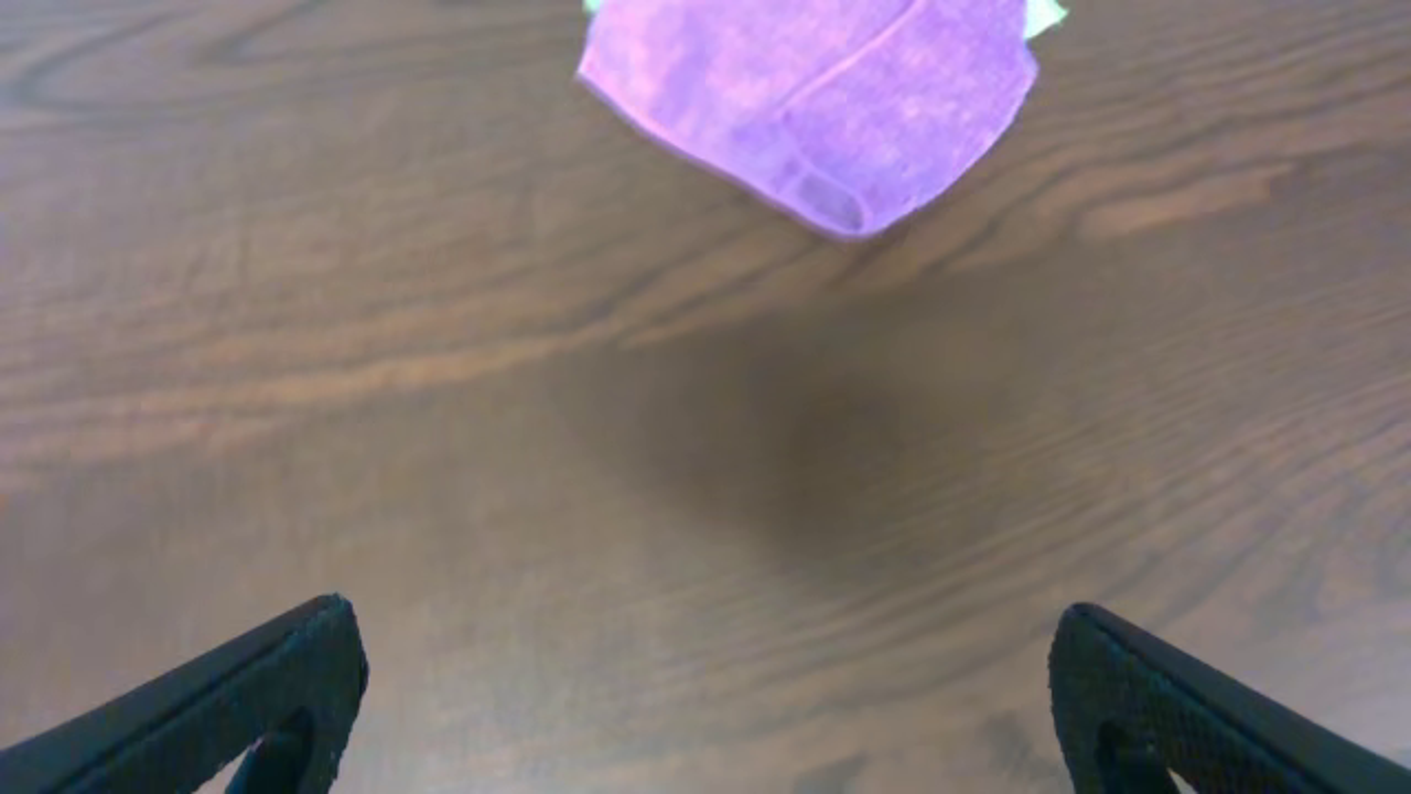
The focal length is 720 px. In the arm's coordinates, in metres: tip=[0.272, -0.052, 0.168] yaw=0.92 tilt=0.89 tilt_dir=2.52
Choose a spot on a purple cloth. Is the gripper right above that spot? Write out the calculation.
Purple cloth: pixel (841, 100)
Spot straight below the gripper: (719, 715)
Gap right in the picture ~ 0.064 m
Gap up in the picture ~ 0.284 m
Picture right, in the arm's axes = (cos(yaw), sin(yaw)) = (cos(0.92), sin(0.92)) = (0.606, 0.796)
Picture up, in the arm's axes = (-sin(yaw), cos(yaw)) = (-0.796, 0.606)
Move = gap right * picture right + gap up * picture up = 0.064 * (0.606, 0.796) + 0.284 * (-0.796, 0.606) = (-0.187, 0.223) m
Target = tip + move = (0.272, -0.052) + (-0.187, 0.223) = (0.085, 0.171) m
Length of the move = sqrt((-0.187)**2 + 0.223**2) = 0.291 m
Lined up (within 0.02 m)? 0.291 >= 0.02, so no
